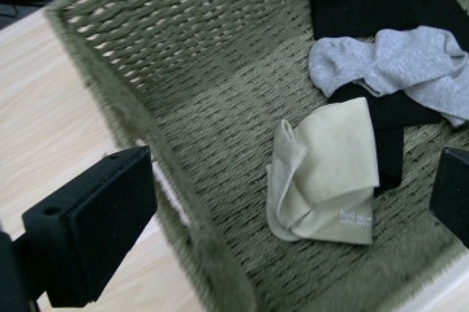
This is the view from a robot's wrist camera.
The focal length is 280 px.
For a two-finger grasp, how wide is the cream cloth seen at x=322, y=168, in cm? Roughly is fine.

9

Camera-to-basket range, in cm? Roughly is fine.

30

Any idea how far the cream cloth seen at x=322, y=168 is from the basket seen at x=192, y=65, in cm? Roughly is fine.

18

